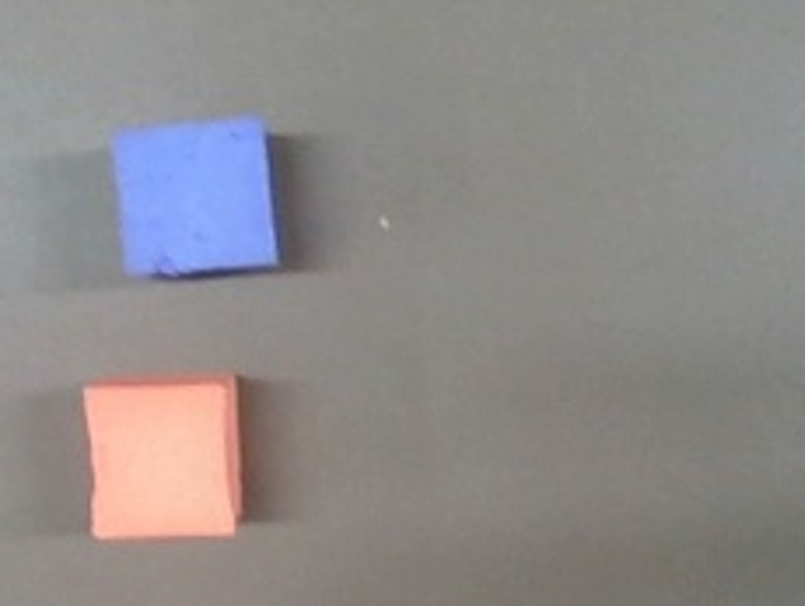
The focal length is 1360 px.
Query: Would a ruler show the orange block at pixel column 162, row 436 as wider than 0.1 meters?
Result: no
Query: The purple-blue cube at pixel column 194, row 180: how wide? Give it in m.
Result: About 0.061 meters.
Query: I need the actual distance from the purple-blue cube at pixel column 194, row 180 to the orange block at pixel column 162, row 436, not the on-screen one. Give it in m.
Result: Roughly 0.104 meters.
